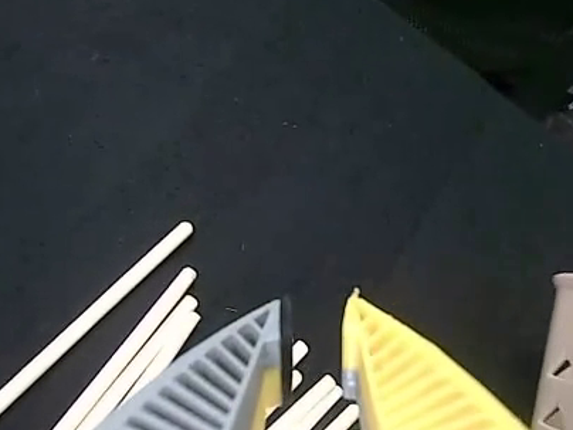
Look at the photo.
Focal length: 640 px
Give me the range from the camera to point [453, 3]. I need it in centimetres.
Somewhere near 56.5 cm.
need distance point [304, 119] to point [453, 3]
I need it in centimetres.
That's roughly 35.5 cm.
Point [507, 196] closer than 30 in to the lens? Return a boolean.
true
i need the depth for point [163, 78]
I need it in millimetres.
It's about 264 mm away.
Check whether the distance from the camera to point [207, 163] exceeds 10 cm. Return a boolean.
true
